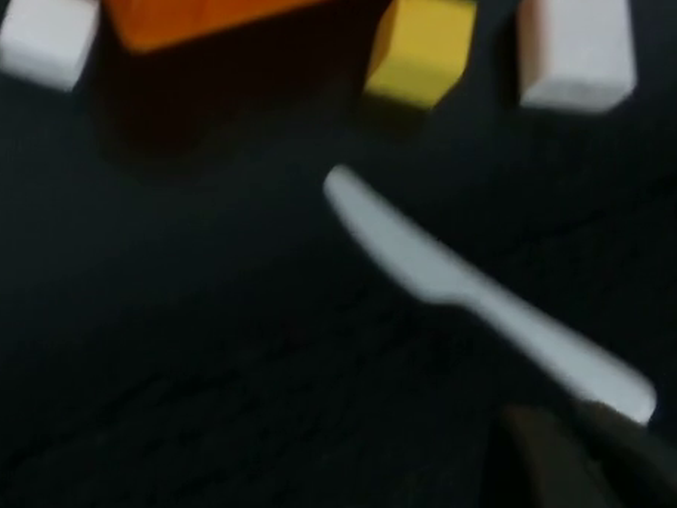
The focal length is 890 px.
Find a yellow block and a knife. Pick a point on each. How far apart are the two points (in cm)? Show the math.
Yellow block: at (426, 30), depth ≈ 41.3 cm
Knife: at (416, 262), depth ≈ 41.7 cm
Offset across the image ≈ 10.7 cm
Depth offset = 41.7 - 41.3 = 0.4 cm
Total distance = √(offset across the image² + depth offset²) = √(10.7² + 0.4²) = 10.7 cm
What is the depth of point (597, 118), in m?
0.46
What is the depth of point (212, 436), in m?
0.38
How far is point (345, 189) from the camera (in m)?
0.42
